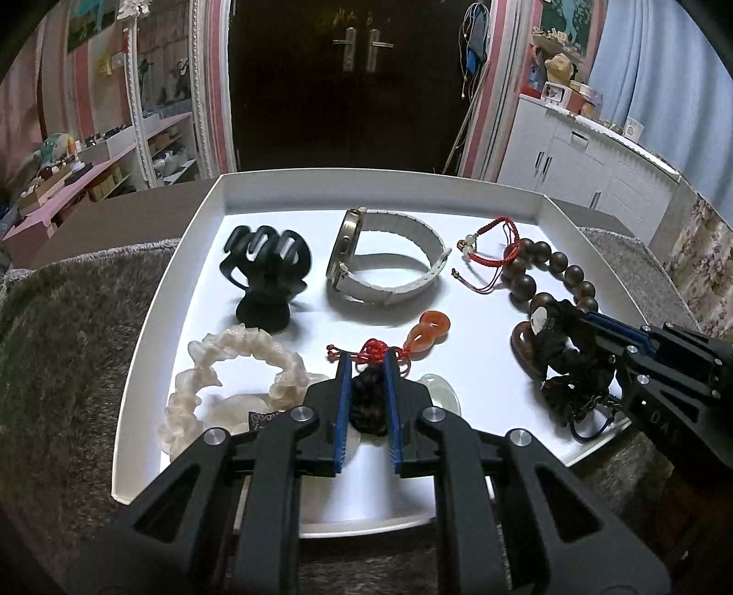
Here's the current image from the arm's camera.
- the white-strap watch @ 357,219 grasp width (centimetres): 6
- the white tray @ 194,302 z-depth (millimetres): 153
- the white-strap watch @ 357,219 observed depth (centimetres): 16
